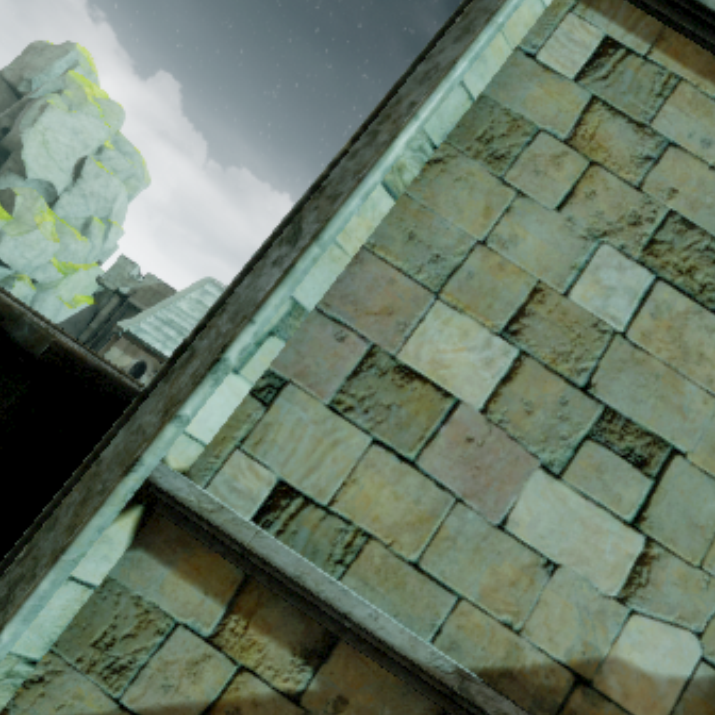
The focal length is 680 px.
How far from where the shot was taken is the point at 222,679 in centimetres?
364

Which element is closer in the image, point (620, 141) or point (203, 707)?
point (203, 707)

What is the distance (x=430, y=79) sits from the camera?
4.46 meters

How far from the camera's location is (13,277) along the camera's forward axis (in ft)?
141

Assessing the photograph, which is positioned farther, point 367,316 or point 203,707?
point 367,316

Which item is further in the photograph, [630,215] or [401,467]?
[630,215]

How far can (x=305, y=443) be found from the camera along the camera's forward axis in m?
3.95

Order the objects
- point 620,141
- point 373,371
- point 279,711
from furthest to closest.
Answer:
point 620,141 > point 373,371 > point 279,711

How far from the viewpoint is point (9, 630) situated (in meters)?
3.58

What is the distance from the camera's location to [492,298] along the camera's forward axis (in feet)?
13.4

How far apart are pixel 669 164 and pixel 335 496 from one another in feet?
9.86

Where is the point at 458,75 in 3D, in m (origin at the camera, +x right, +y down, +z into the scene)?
(0.66, -1.76, 4.31)

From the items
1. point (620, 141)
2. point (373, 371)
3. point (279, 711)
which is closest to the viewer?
point (279, 711)

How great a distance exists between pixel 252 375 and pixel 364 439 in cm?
74

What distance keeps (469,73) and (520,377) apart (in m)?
2.02

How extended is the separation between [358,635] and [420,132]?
299 cm

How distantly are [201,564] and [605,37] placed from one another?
4235mm

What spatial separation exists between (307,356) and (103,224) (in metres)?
47.1

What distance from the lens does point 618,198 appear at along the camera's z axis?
4222 mm

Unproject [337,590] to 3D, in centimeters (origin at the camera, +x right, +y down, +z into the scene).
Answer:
(-9, 122, 358)

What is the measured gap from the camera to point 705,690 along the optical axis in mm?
3378

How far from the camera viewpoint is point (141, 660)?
3700mm

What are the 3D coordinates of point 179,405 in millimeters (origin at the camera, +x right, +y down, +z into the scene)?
(-909, 261, 3823)
